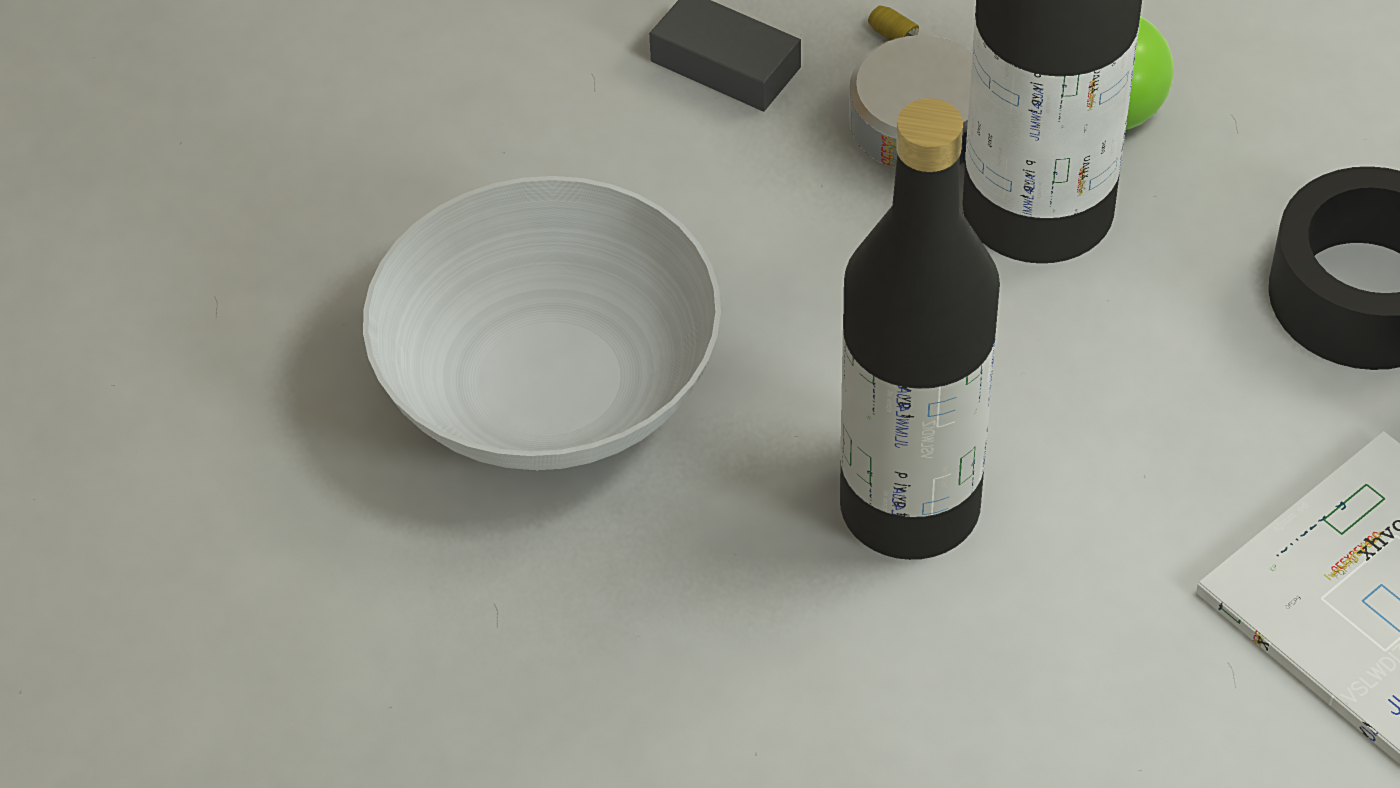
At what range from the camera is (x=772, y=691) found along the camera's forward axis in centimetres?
151.8

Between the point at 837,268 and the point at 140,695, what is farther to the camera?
the point at 837,268

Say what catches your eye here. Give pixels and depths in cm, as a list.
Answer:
- bottle (918, 354): 142.3 cm
- plug (892, 23): 178.2 cm

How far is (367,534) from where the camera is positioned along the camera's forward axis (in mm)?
1584

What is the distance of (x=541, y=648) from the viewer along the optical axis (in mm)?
1537

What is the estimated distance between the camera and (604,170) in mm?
1736

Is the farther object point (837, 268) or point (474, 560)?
point (837, 268)

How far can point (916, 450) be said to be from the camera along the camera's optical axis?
1.486 meters

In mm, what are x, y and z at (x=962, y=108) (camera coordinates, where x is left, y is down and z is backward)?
(-152, -166, -1711)

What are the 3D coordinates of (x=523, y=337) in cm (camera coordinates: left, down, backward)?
(9.9, -3.2, -165.7)

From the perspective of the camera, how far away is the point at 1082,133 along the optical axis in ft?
5.249

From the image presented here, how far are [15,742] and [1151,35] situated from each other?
750mm

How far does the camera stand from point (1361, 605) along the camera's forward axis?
60.16 inches

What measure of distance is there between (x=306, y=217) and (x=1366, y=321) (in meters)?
0.607

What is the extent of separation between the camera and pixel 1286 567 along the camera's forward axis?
1544mm

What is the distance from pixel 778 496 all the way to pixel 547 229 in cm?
20.9

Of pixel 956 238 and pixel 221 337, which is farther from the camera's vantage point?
pixel 221 337

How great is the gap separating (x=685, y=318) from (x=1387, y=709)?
0.431m
